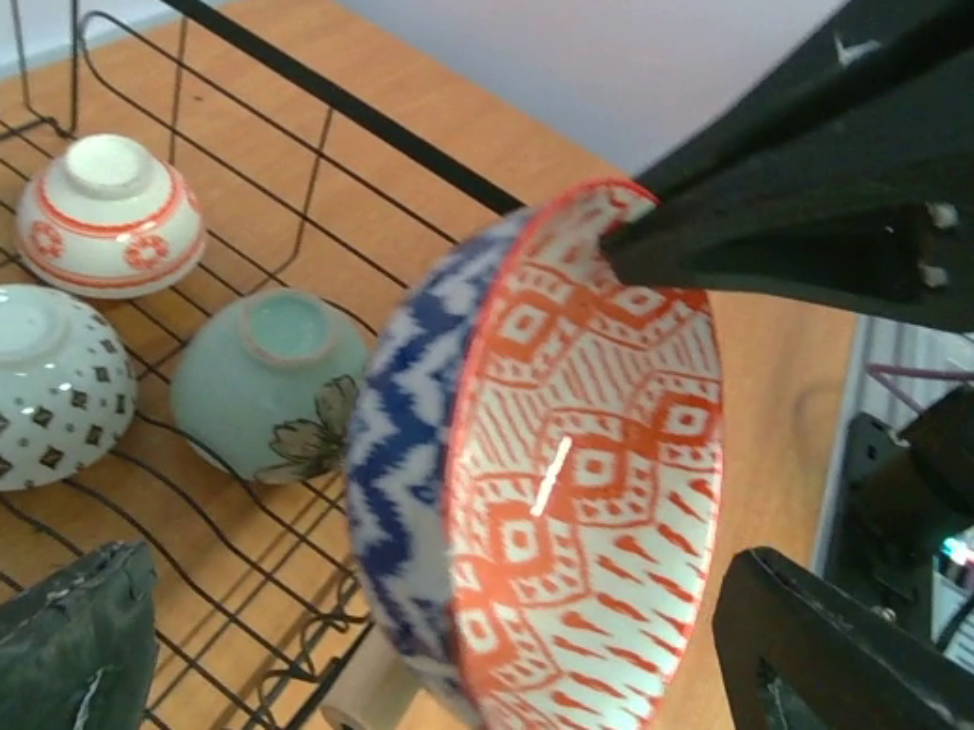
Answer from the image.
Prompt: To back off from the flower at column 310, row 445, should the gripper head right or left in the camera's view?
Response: right

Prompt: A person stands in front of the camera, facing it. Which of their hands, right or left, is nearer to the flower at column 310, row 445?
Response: right

